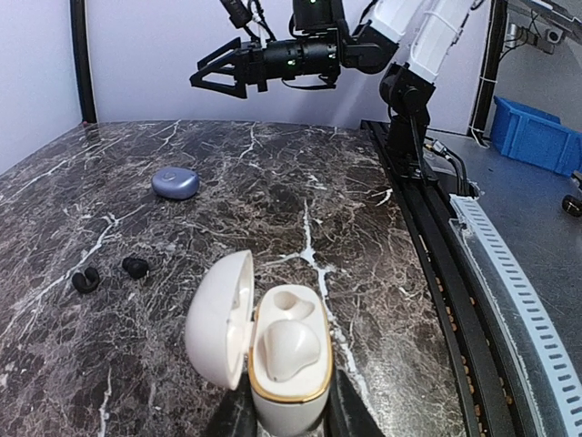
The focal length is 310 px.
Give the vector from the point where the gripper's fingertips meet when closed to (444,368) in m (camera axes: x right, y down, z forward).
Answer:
(0.114, 0.053, 0.095)

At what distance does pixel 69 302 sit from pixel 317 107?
628 millimetres

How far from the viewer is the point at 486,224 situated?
1.112 ft

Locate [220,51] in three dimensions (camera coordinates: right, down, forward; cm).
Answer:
(-9.8, -26.3, 43.3)

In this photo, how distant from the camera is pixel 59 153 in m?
0.501

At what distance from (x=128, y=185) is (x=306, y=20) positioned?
33.2 cm

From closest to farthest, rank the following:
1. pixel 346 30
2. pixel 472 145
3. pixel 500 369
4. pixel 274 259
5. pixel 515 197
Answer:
pixel 500 369 < pixel 274 259 < pixel 346 30 < pixel 515 197 < pixel 472 145

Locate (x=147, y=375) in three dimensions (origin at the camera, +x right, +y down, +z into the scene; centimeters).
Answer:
(-9.1, 10.5, 17.9)

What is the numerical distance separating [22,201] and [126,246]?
0.810 feet

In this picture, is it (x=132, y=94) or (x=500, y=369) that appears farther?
(x=132, y=94)

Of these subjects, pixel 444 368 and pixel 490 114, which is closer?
pixel 444 368

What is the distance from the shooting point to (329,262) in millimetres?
283

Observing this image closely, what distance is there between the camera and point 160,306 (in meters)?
0.230

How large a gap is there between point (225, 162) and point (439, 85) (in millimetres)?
532

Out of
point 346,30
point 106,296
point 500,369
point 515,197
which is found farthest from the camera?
point 515,197

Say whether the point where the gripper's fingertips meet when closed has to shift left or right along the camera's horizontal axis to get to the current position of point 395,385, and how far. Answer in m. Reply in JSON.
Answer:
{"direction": "right", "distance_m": 0.072}

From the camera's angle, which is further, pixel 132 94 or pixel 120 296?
pixel 132 94

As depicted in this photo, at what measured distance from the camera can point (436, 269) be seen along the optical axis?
0.281 metres

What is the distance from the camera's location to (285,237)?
0.312 m

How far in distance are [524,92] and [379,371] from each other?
0.835m

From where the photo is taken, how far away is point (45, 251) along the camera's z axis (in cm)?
27.0

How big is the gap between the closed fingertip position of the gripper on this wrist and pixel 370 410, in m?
0.108

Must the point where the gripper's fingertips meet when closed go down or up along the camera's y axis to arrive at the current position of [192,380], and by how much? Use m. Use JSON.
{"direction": "down", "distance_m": 0.051}

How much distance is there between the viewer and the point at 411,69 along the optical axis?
1.274 feet

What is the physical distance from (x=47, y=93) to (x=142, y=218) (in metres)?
0.554

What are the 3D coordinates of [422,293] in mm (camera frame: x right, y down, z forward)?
(122, 65, 251)

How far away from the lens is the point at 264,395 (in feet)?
0.223
